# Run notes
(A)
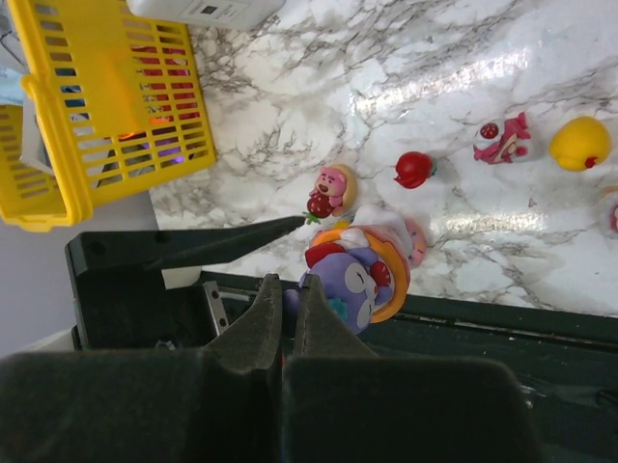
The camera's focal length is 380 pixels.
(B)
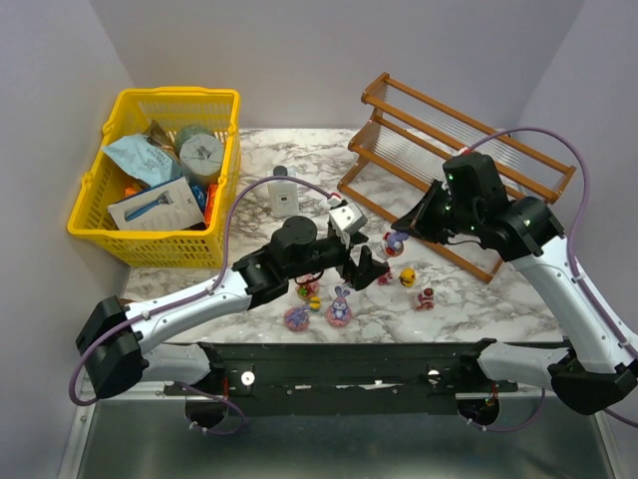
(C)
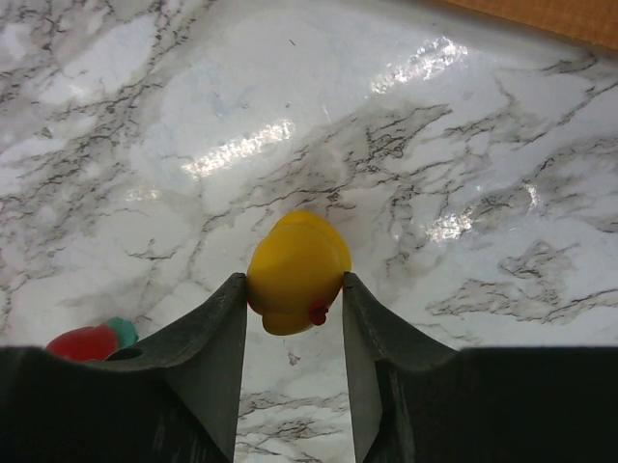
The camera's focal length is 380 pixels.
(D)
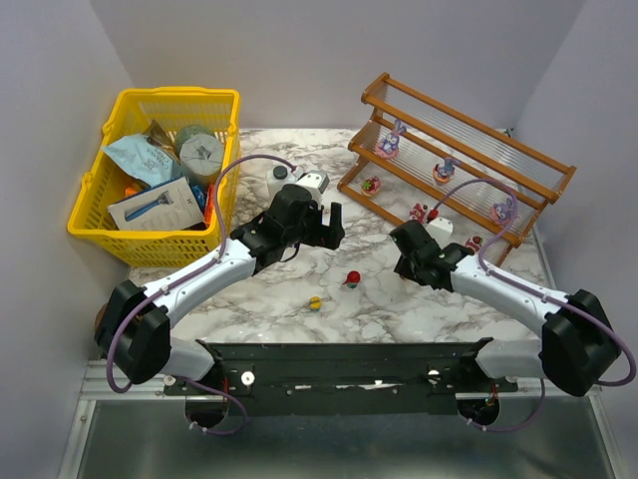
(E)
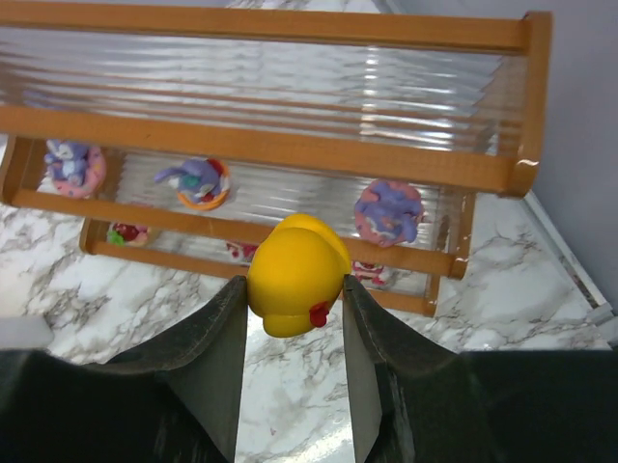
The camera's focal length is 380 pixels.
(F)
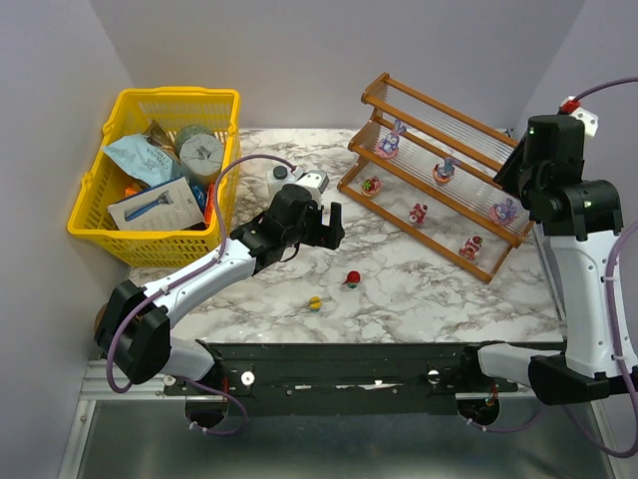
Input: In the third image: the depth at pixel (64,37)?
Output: 0.189 meters.
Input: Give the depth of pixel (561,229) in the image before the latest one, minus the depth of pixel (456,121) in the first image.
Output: 0.126 meters.
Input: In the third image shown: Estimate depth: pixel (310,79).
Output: 0.177 meters.
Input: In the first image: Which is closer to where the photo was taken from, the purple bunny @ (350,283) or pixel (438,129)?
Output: The purple bunny @ (350,283).
